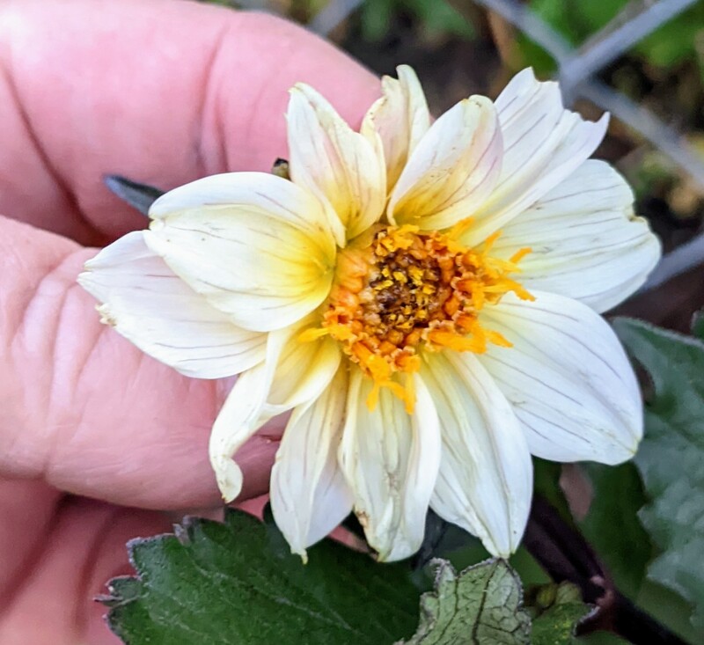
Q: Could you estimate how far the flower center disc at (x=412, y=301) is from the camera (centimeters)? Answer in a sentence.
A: The camera is 12.1 cm from the flower center disc at (x=412, y=301).
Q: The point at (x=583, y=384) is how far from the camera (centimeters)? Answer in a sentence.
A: I'd estimate 12.0 cm.
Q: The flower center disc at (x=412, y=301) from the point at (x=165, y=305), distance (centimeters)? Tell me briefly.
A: About 2.5 cm, straight-line.
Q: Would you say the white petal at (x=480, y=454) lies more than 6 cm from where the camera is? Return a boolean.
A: true
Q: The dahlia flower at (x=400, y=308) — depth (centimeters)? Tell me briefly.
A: About 12.0 cm.
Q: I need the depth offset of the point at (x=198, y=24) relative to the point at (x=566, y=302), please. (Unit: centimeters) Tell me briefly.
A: Looks like 4.4 cm.
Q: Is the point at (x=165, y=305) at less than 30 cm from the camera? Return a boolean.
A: true
